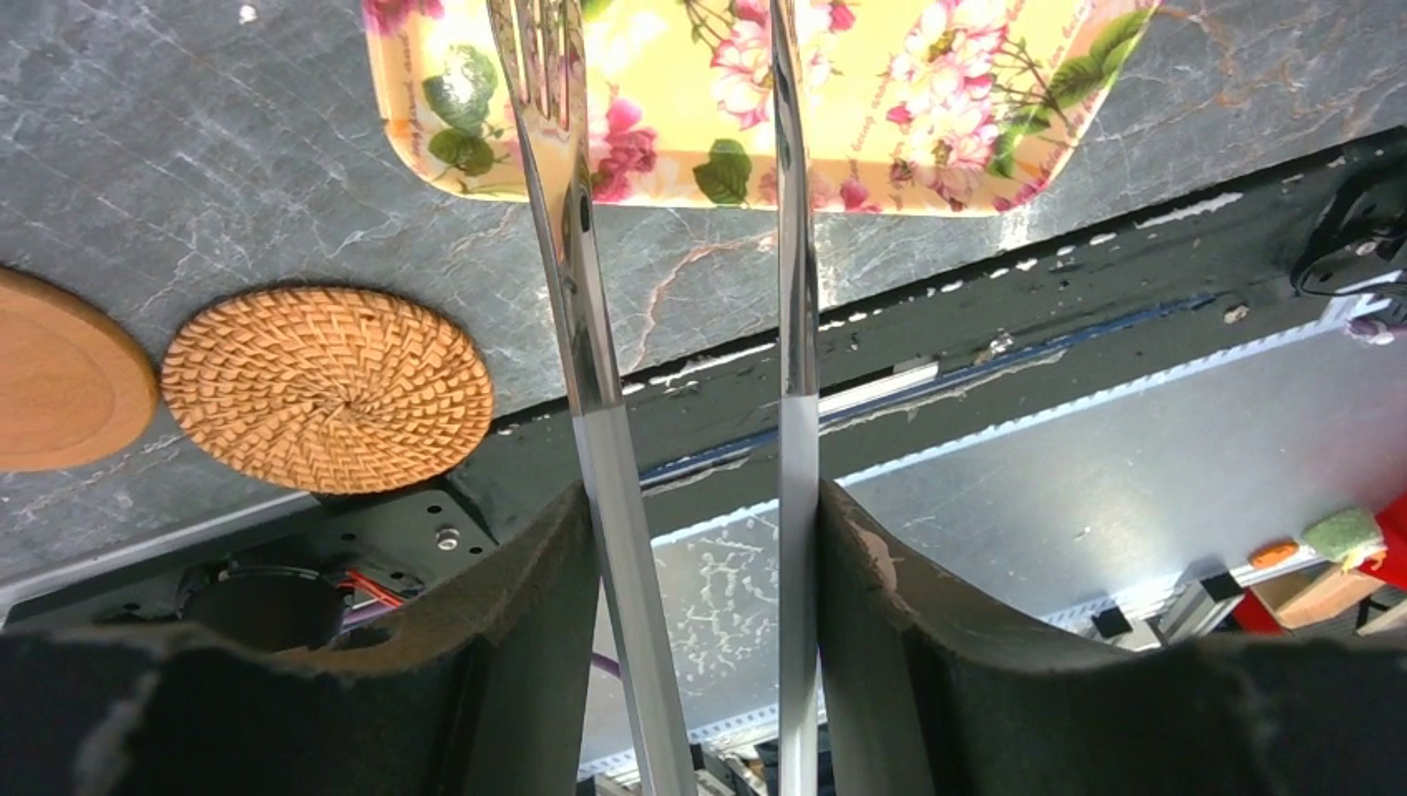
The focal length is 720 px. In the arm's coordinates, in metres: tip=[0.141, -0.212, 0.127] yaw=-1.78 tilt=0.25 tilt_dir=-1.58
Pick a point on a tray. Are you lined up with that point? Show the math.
Tray: pixel (954, 83)
Spot straight below the gripper: (615, 188)
Offset right in the picture ≈ 0.110 m
Offset up in the picture ≈ 0.023 m
Picture right, in the arm's axes = (cos(yaw), sin(yaw)) = (cos(-1.78), sin(-1.78)) = (-0.208, -0.978)
Picture up, in the arm's axes = (-sin(yaw), cos(yaw)) = (0.978, -0.208)
Move = offset right × picture right + offset up × picture up = 0.110 × (-0.208, -0.978) + 0.023 × (0.978, -0.208) = (0.000, -0.112) m
New position = tip + move = (0.141, -0.212) + (0.000, -0.112) = (0.141, -0.324) m
Distance to move = √(0.000² + (-0.112)²) = 0.112 m
Lined up (within 0.02 m)? 0.112 ≥ 0.02, so no
